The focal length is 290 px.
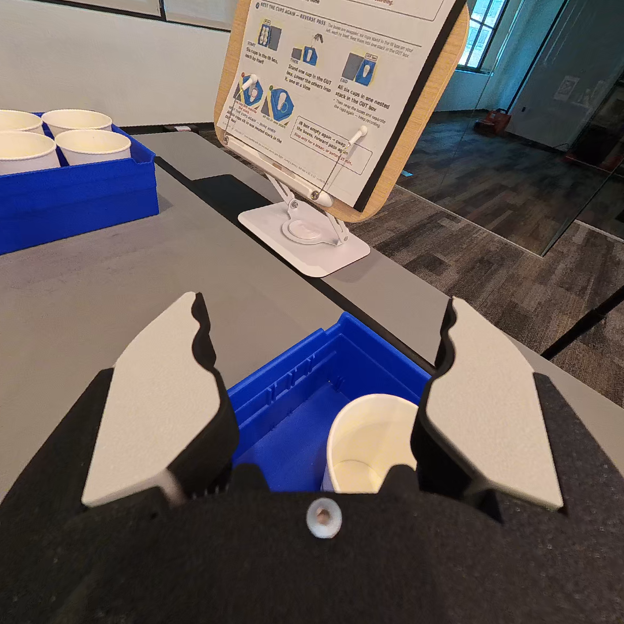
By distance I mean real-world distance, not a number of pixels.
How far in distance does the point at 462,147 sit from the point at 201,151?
16.040 ft

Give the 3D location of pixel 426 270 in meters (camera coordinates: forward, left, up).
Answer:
(1.846, -0.737, 0.260)

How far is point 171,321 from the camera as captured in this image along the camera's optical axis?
0.103m

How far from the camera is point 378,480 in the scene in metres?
0.262

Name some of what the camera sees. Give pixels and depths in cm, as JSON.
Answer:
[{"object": "grey table", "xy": [108, 285], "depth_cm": 40.5}, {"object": "white stand", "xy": [304, 235], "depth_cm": 54.2}]

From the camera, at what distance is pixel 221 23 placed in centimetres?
269.7

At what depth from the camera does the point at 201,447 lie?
65mm

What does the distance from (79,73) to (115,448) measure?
127.52 inches

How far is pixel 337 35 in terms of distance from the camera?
338mm

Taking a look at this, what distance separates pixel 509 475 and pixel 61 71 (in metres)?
3.269

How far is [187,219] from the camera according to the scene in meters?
0.539

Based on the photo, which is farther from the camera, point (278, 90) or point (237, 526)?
point (278, 90)

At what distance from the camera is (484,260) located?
6.772 feet

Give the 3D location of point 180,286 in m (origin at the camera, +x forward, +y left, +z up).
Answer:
(0.422, 0.182, 0.035)

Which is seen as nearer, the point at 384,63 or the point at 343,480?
the point at 343,480

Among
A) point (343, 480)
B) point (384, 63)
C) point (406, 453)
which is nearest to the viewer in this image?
point (406, 453)

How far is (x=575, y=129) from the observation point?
432.7cm

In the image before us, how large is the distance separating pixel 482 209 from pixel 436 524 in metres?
3.302
